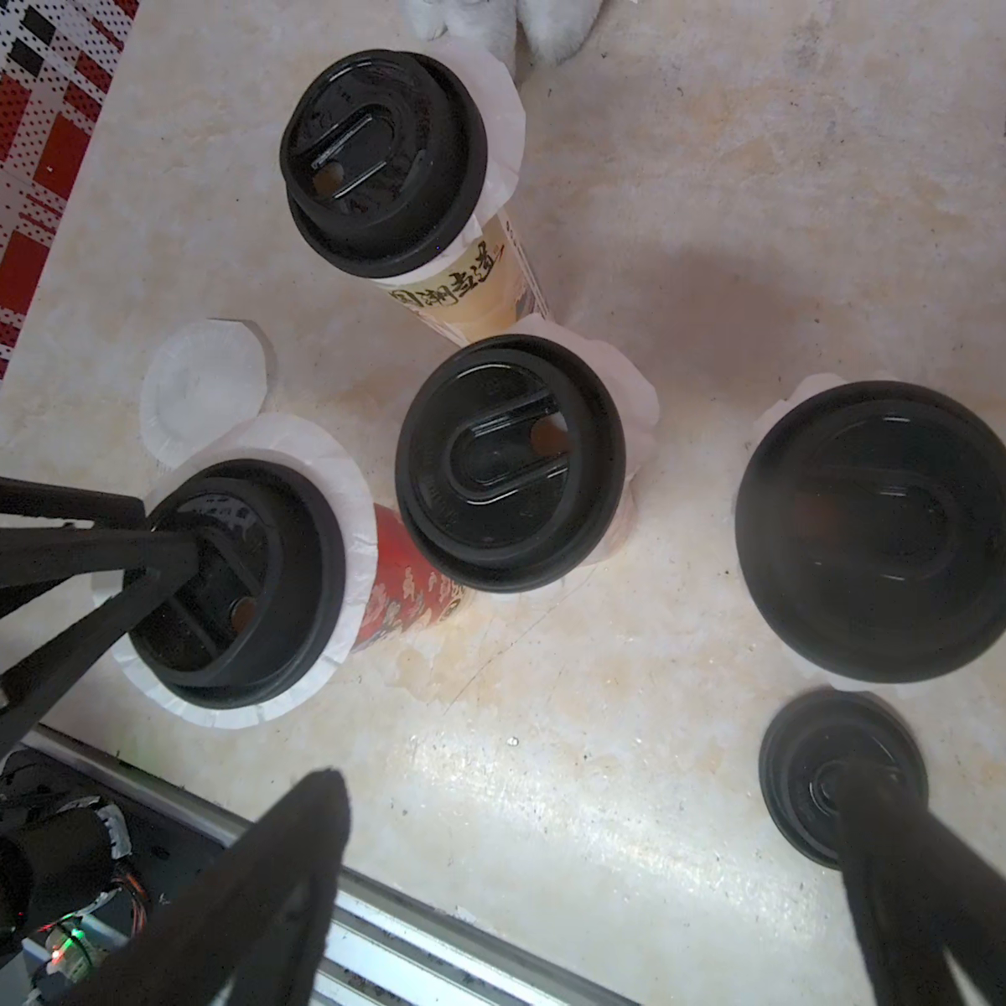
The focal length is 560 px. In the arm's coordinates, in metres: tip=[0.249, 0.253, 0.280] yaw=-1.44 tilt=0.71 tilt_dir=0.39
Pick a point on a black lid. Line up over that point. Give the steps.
Black lid: pixel (510, 461)
Where the gripper would land: (679, 682)
Gap right in the picture ≈ -0.046 m
Gap up in the picture ≈ 0.083 m
Picture right, in the arm's axes = (cos(yaw), sin(yaw)) = (cos(-1.44), sin(-1.44)) = (0.130, -0.991)
Picture up, in the arm's axes = (-sin(yaw), cos(yaw)) = (0.991, 0.130)
Move = gap right × picture right + gap up × picture up = -0.046 × (0.130, -0.991) + 0.083 × (0.991, 0.130) = (0.076, 0.056) m
Target = tip + move = (0.249, 0.253) + (0.076, 0.056) = (0.325, 0.309) m
Length of the move = √(0.076² + 0.056²) = 0.094 m
Lined up before moving (within 0.02 m)? 0.094 ≥ 0.02, so no
